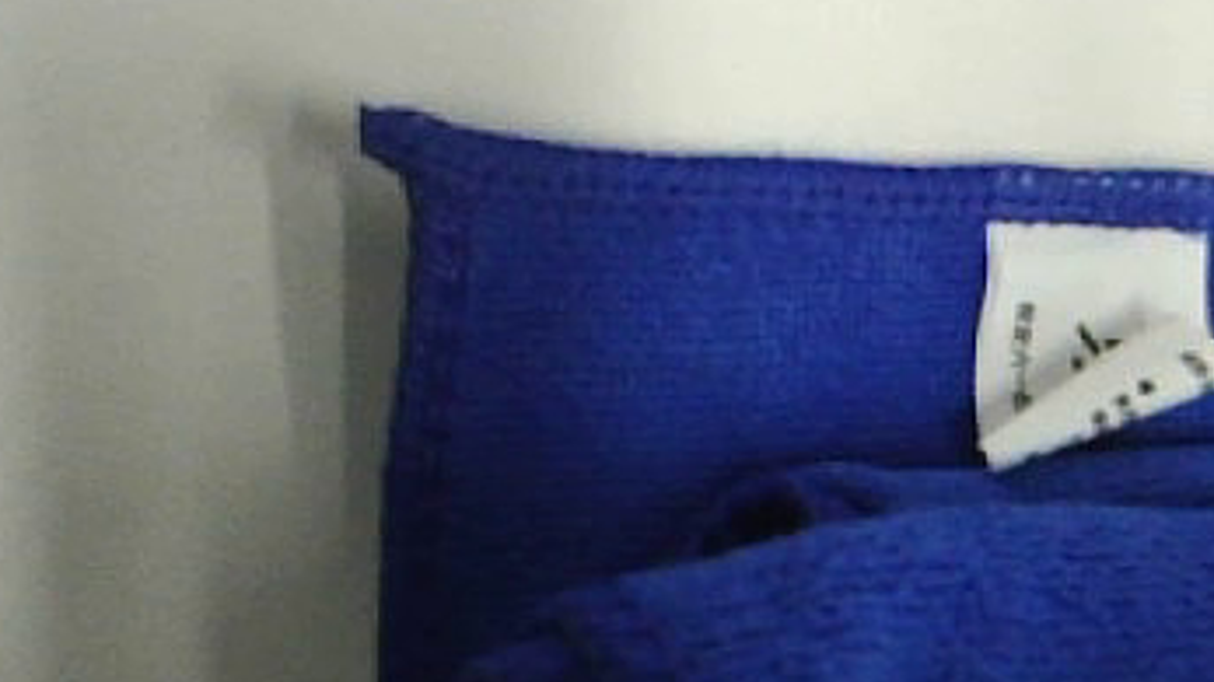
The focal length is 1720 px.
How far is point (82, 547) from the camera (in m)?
0.140
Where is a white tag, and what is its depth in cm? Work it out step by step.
Location: (1079, 341)
Opposite edges: (1107, 229), (1107, 431)
Span in the image = 431 − 229 = 202 px
Physical span ≈ 2.0 cm
Distance = focal length × physical span ÷ span in the image = 1720 × 2.0 ÷ 202 = 17.0 cm
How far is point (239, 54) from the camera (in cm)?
14.3
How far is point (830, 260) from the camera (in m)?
0.162
